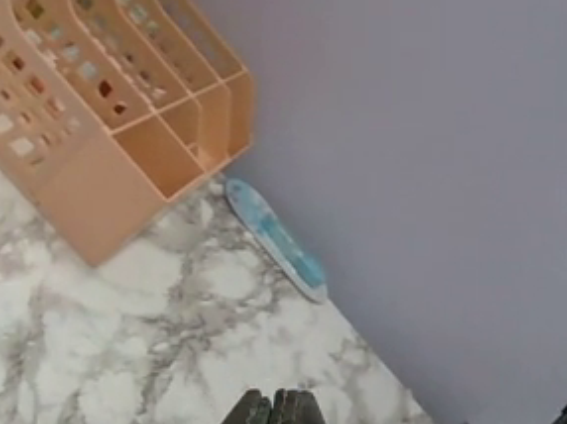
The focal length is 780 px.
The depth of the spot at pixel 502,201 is 82.5 centimetres.
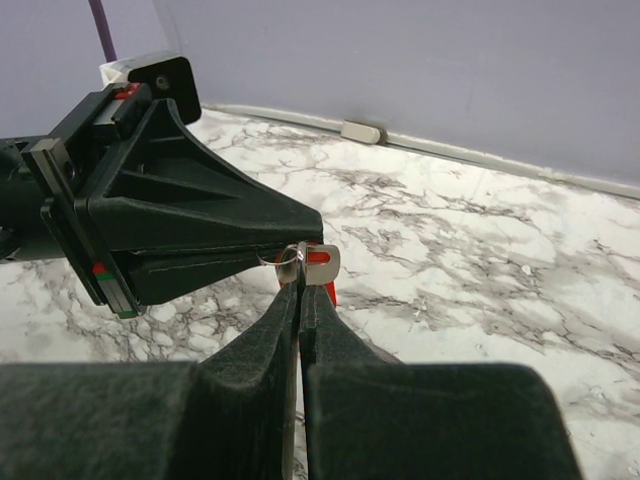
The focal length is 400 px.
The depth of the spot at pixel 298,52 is 57.4 centimetres.
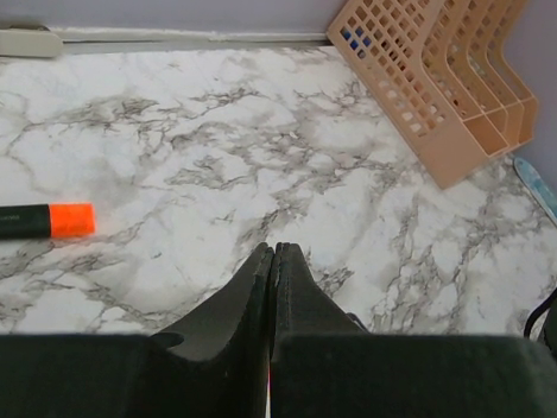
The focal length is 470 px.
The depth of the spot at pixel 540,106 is 85.6 centimetres.
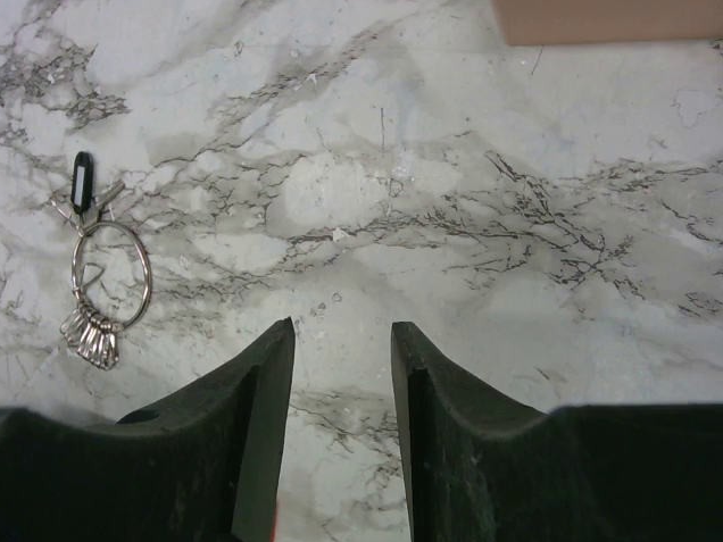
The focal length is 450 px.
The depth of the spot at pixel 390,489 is 26.4 centimetres.
